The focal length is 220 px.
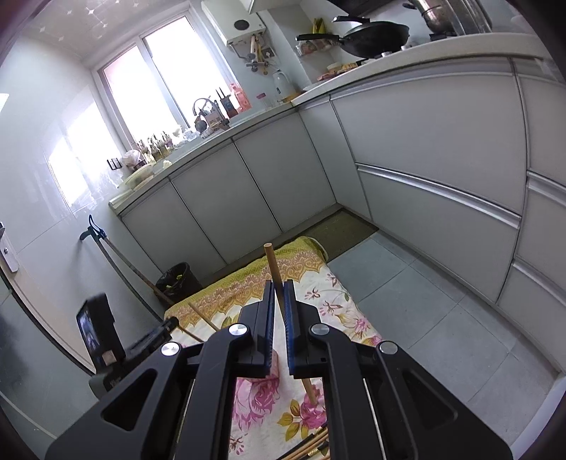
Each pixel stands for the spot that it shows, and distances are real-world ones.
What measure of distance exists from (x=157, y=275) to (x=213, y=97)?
1.417 m

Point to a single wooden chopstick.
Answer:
(274,269)

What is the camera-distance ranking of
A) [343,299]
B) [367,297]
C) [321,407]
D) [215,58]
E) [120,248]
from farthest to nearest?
[215,58] → [120,248] → [367,297] → [343,299] → [321,407]

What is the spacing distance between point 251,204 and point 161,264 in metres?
0.683

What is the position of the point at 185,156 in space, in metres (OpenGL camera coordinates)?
(-0.495, 0.408, -1.026)

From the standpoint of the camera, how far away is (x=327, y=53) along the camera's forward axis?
1.139 metres

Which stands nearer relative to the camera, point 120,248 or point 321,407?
point 321,407

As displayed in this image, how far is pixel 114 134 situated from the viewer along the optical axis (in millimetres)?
1333

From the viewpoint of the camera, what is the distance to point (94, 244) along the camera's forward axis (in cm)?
74.0

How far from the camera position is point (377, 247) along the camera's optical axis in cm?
100.8

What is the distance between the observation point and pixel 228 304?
25.50 inches

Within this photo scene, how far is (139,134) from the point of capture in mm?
1447

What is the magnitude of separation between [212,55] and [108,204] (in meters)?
1.436

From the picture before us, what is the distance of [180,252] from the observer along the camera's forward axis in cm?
122.8

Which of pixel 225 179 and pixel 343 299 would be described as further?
pixel 225 179

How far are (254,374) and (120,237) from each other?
1267 mm

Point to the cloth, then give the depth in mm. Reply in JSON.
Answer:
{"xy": [340, 311], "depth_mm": 462}

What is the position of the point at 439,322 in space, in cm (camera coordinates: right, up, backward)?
(54.9, -30.0, -54.9)

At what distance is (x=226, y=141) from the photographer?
106.7 centimetres
